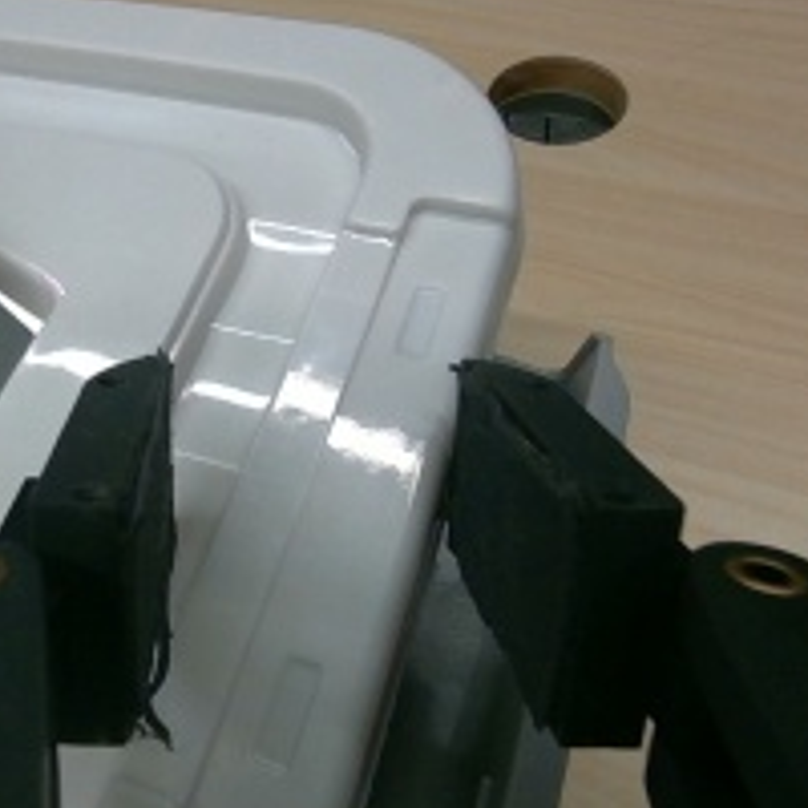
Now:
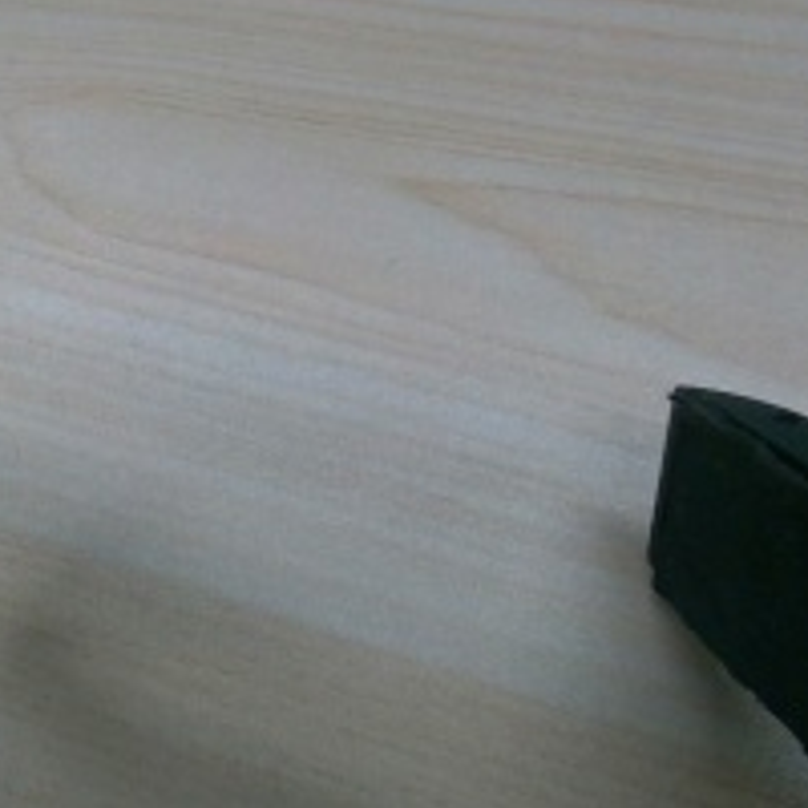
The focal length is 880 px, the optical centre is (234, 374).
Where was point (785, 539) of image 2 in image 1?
on the gripper
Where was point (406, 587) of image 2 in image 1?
out of view
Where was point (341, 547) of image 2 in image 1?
out of view
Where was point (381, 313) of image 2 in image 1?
out of view
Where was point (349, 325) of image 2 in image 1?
out of view
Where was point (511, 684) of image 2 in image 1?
out of view
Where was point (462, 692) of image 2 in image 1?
out of view
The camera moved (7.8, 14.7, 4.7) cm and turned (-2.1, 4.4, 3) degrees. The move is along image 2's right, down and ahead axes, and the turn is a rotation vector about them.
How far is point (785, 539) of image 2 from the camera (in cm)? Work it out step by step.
Same point in image 1: it moves with the camera, so can't triangulate
Depth ≈ 7.2 cm
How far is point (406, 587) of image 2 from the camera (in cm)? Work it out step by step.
Same point in image 1: out of view, so can't triangulate
Depth ≈ 10.6 cm
